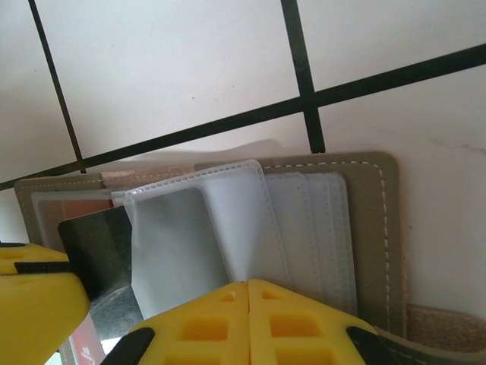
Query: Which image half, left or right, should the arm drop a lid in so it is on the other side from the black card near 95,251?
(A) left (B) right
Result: (B)
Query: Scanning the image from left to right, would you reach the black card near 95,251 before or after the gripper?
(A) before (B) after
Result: (A)
